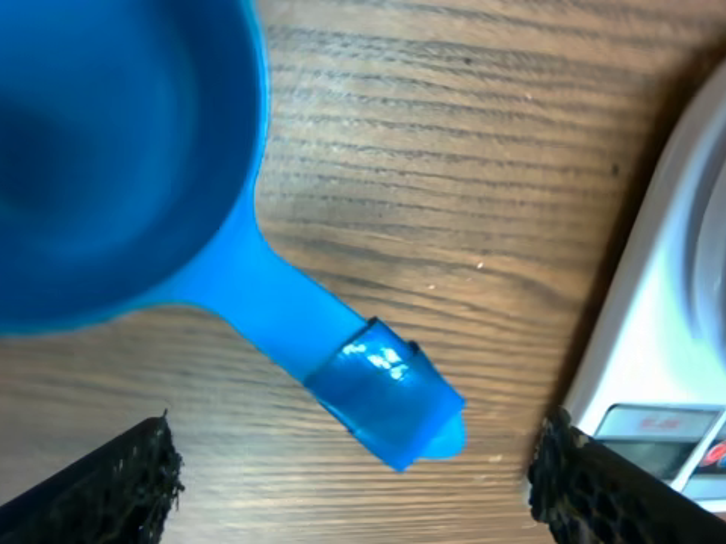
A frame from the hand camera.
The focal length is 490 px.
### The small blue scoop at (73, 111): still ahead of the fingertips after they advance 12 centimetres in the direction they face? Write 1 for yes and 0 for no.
0

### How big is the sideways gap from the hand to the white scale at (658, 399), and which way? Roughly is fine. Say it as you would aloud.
Right twelve centimetres.

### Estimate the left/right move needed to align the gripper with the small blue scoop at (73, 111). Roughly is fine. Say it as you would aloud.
Left seven centimetres.

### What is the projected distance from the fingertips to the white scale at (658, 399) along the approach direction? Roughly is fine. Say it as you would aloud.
Eight centimetres.

